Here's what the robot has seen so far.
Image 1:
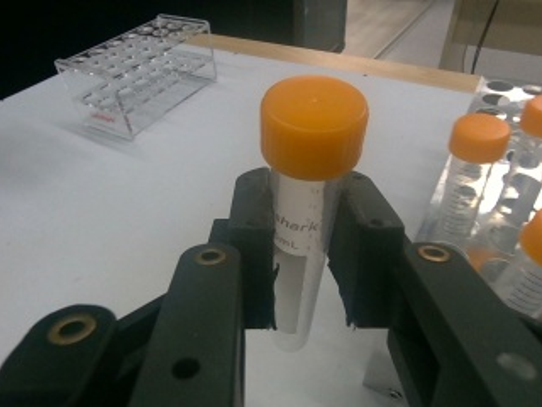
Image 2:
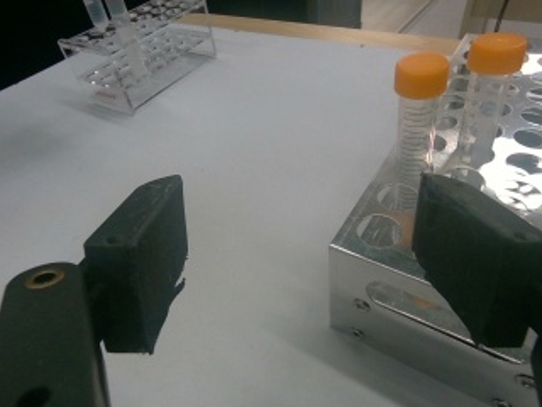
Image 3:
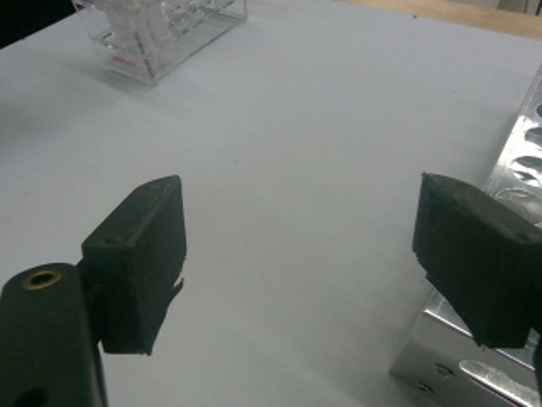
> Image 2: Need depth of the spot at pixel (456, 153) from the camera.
0.19 metres
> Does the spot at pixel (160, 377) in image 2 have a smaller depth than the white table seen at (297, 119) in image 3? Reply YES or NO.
YES
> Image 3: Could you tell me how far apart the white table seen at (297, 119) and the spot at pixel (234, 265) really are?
0.14 metres
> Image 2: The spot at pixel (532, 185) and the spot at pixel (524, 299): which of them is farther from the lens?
The spot at pixel (532, 185)
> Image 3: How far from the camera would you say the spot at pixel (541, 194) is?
0.15 metres
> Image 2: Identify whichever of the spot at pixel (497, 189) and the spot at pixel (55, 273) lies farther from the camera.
The spot at pixel (497, 189)
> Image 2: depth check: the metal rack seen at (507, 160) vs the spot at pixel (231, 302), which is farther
The spot at pixel (231, 302)
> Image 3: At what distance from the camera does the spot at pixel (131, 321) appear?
0.07 metres
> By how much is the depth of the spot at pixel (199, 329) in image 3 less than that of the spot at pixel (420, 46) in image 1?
2.04 metres
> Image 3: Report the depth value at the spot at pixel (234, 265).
0.23 metres
